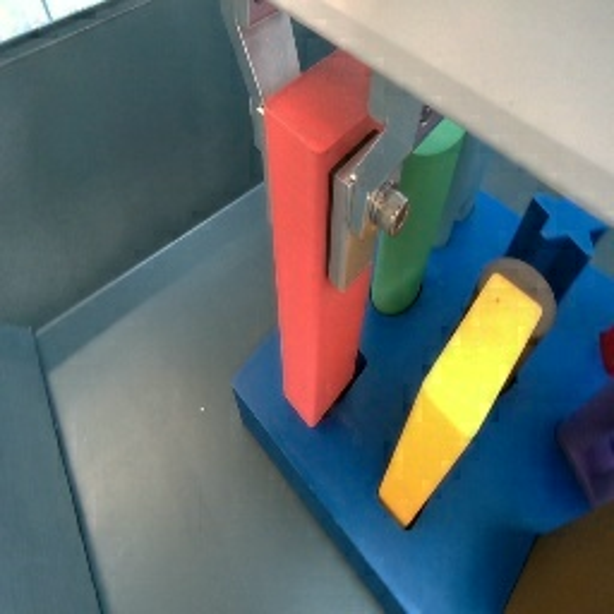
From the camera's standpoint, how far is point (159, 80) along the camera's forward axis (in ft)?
0.971

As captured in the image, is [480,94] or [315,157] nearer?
[480,94]

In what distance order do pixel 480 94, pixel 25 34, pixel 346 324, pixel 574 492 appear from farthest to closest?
pixel 25 34 > pixel 574 492 > pixel 346 324 > pixel 480 94

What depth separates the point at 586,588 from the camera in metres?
0.131

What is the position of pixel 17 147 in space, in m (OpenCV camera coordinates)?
(-0.200, -0.085, 0.263)

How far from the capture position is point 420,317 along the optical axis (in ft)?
0.840

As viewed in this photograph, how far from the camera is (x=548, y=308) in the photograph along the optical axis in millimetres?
197

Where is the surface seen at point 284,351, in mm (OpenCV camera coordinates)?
(-8, 17, 196)

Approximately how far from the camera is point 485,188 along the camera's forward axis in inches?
14.95

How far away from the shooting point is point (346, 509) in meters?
0.205

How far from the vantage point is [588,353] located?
0.792ft

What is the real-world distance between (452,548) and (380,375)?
0.081 m

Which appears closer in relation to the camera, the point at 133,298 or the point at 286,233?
the point at 286,233

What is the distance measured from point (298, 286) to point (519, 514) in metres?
0.159

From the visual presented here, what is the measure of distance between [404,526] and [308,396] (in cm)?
7.4

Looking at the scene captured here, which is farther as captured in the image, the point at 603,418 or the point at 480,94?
the point at 603,418

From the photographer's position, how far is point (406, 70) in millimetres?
75

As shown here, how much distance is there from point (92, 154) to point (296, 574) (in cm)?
27.5

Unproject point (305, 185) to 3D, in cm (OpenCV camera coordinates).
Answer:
(0.2, -2.8, 11.6)

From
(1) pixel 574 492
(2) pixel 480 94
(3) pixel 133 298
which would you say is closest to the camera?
(2) pixel 480 94

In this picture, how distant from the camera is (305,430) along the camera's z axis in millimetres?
224

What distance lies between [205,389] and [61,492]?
0.350 ft

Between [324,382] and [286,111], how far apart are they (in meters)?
0.115
